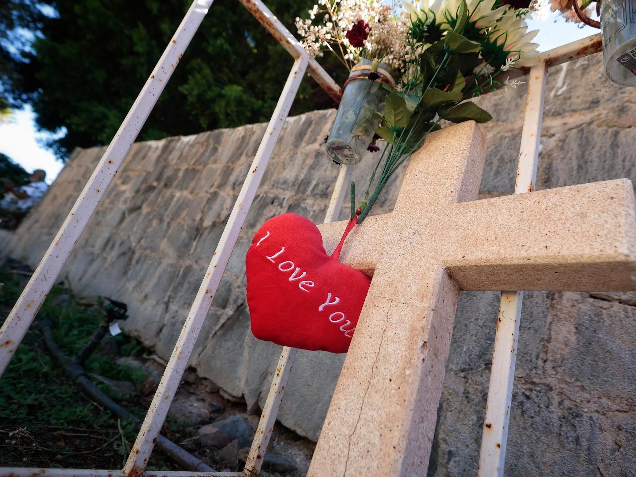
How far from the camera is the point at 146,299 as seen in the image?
7.46 ft

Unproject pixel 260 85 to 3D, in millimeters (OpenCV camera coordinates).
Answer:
(-716, -1892, 4606)

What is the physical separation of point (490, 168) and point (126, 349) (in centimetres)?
200

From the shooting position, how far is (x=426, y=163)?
81cm

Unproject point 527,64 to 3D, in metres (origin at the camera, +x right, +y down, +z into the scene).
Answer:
(0.45, -0.37, 0.78)

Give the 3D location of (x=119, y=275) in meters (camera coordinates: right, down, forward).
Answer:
(-1.39, 0.26, 2.63)

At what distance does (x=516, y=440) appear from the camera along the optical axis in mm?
876

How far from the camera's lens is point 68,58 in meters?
5.24

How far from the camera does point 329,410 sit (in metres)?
0.60

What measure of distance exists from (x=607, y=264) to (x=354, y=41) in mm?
732

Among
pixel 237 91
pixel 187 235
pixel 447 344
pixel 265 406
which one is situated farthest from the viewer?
pixel 237 91

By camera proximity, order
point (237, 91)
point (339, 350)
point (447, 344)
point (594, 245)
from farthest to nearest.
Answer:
point (237, 91), point (339, 350), point (447, 344), point (594, 245)

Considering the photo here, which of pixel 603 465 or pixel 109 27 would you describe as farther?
pixel 109 27

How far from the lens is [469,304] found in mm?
1098

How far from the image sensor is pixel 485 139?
0.82m

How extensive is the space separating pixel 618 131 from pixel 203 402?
174cm

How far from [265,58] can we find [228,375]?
432cm

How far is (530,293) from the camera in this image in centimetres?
101

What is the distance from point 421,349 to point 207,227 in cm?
191

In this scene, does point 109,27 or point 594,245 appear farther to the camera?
point 109,27

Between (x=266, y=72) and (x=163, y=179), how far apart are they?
94.8 inches

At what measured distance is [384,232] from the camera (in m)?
0.76
